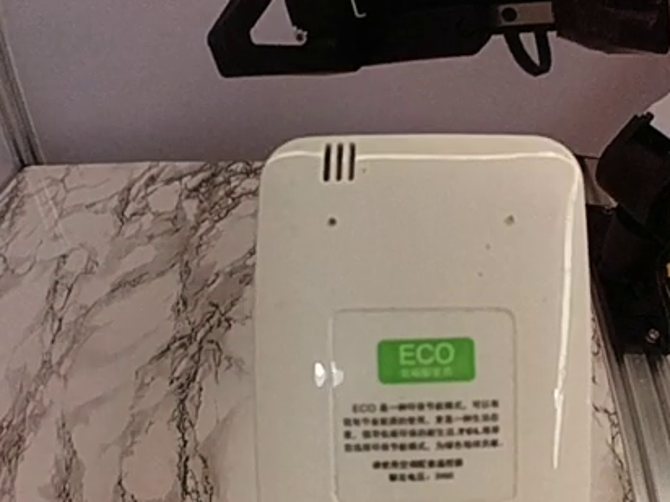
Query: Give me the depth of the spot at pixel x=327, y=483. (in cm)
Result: About 8.2 centimetres from the camera.
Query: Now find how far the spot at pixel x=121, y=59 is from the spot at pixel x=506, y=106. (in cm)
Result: Roughly 47.5 centimetres.
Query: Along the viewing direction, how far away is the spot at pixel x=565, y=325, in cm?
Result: Around 8.1 centimetres.
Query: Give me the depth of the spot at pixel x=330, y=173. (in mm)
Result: I'd estimate 90 millimetres.
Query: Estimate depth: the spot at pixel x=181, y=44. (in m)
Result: 0.612 metres, roughly.
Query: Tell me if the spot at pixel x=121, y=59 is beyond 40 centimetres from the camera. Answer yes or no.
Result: Yes
